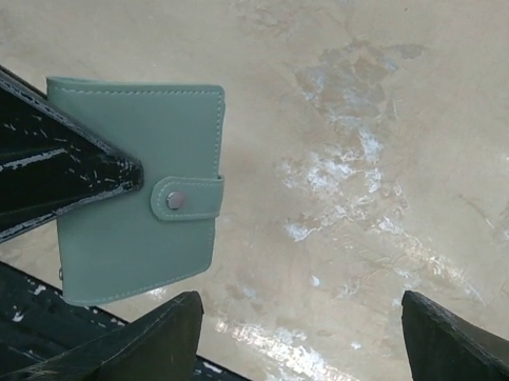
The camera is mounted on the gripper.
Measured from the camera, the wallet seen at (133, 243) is 20 centimetres away.
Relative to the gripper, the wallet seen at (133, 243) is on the left.
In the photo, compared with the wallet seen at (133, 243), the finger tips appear lower.
